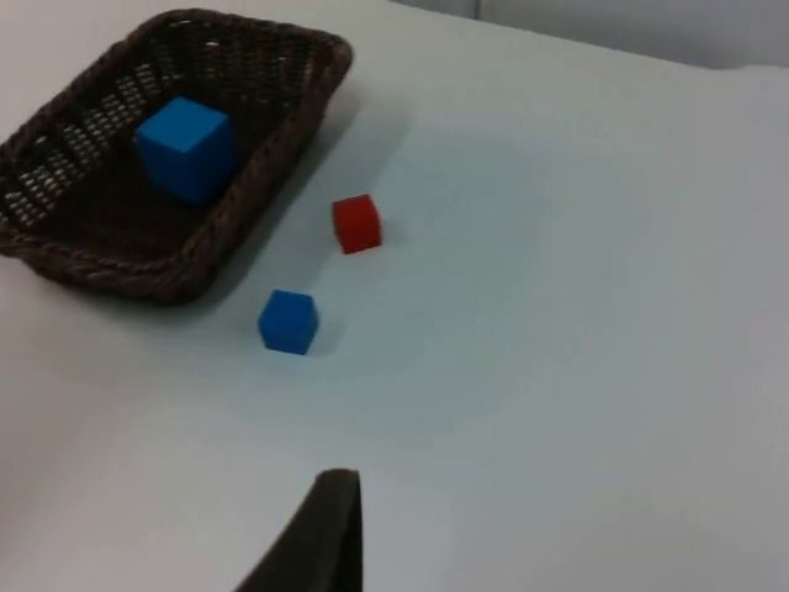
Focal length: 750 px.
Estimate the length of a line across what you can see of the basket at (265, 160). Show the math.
Physical span ≈ 18.8 cm
Edges: (75, 78), (264, 212)
Span in pixels = √((264 - 75)² + (212 - 78)²) = 232 px
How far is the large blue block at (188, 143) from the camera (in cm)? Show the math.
Physical span ≈ 7.1 cm
Edges: (165, 190), (207, 107)
Span in pixels = √((207 - 165)² + (190 - 107)²) = 93 px
Depth = focal length × physical span / span in pixels = 750 × 7.1 / 93 = 57.3 cm
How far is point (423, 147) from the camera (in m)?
0.633
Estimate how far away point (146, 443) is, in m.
0.453
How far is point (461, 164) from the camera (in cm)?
61.6
